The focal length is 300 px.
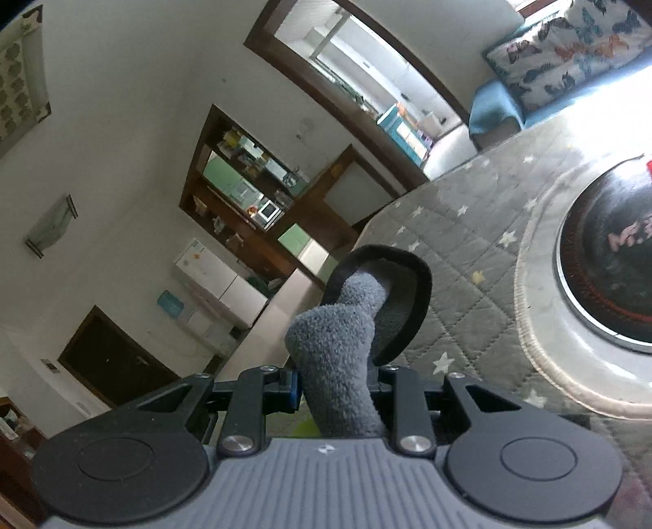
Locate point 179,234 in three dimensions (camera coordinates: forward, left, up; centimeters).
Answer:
(401.2, 212.7, 68.4)

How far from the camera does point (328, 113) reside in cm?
211.9

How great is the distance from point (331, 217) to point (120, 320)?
324.0 centimetres

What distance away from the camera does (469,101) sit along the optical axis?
4.989 ft

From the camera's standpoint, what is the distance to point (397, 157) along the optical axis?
7.442 feet

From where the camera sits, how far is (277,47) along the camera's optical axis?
6.182ft

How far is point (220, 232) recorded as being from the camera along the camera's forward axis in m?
4.278

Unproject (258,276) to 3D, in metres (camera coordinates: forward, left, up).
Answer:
(4.574, 1.022, 0.071)

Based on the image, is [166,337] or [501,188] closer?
[501,188]

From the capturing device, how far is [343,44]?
323.5 cm

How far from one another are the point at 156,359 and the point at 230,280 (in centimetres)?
151.6

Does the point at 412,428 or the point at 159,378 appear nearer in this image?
the point at 412,428

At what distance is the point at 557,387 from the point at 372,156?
238.7 cm

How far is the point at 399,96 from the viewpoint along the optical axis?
3.503 meters

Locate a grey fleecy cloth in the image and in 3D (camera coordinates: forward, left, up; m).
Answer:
(338, 366), at (0.092, -0.004, -0.027)

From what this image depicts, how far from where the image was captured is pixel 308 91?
2.027 m

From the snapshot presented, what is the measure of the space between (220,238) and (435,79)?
144.63 inches
